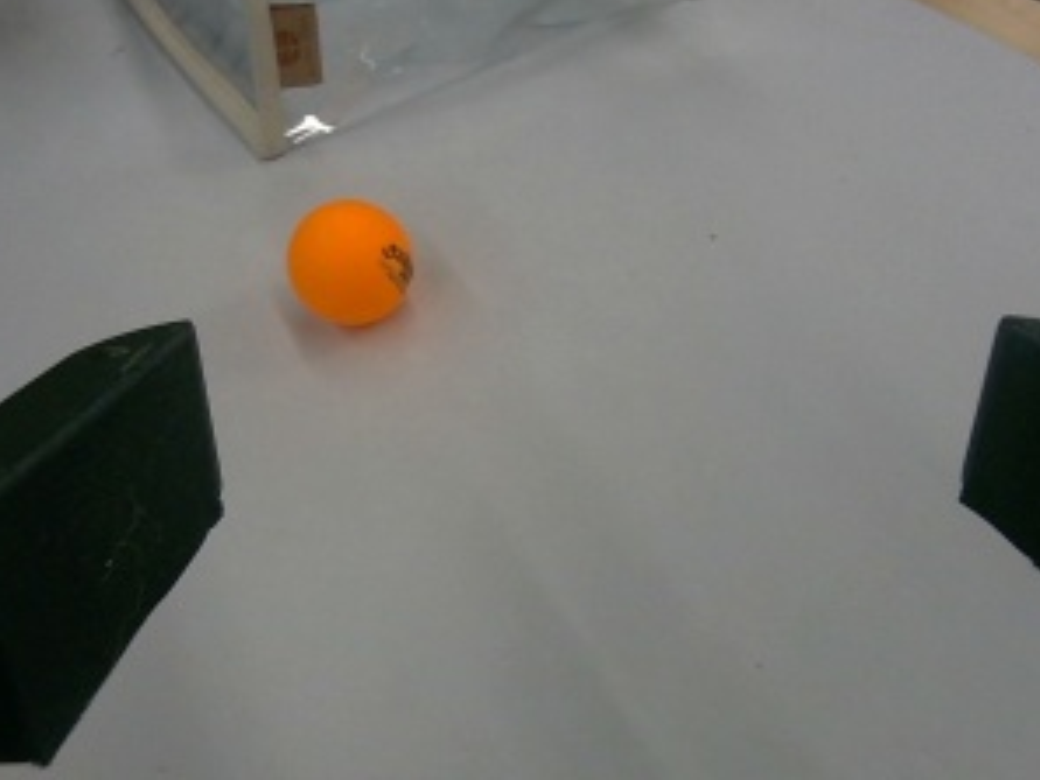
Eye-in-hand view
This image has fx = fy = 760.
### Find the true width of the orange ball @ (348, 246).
3.8 centimetres

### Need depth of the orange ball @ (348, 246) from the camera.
23.2 centimetres

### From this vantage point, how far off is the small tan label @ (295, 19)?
28.4 centimetres

